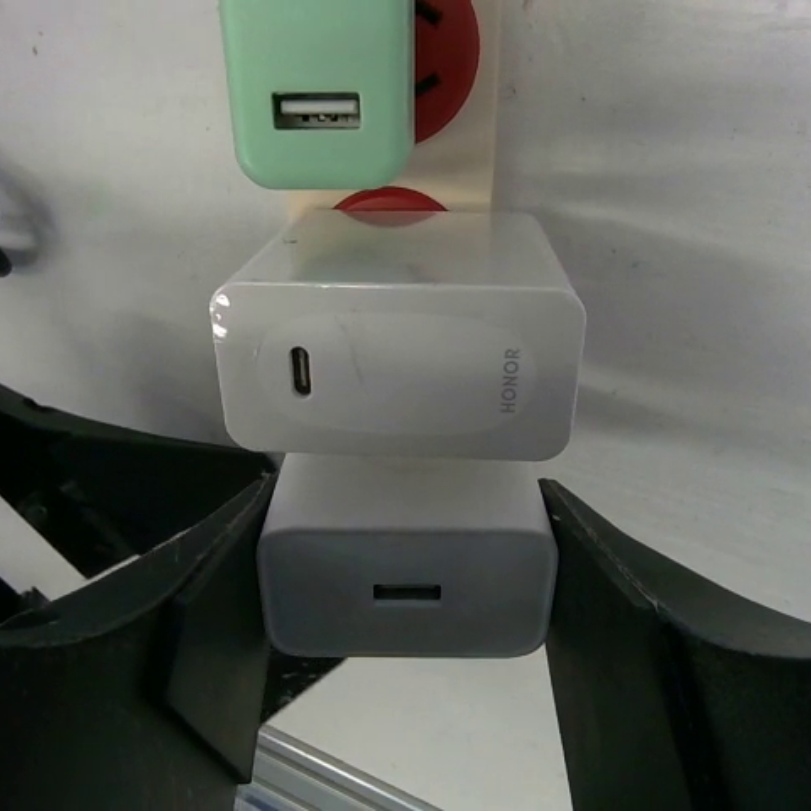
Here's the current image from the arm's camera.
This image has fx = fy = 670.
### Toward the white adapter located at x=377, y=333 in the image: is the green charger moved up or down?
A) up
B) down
B)

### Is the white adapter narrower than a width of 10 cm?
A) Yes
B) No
A)

